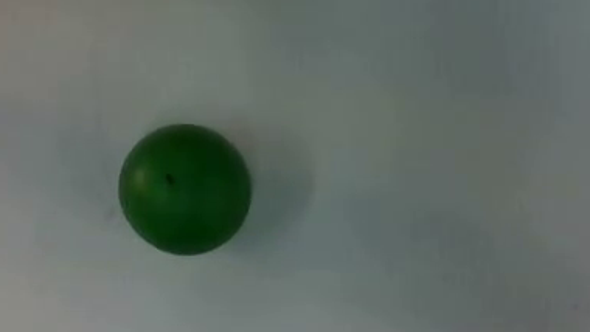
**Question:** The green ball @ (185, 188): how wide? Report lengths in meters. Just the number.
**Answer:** 0.045

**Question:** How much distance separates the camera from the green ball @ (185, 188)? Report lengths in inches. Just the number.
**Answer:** 12.1

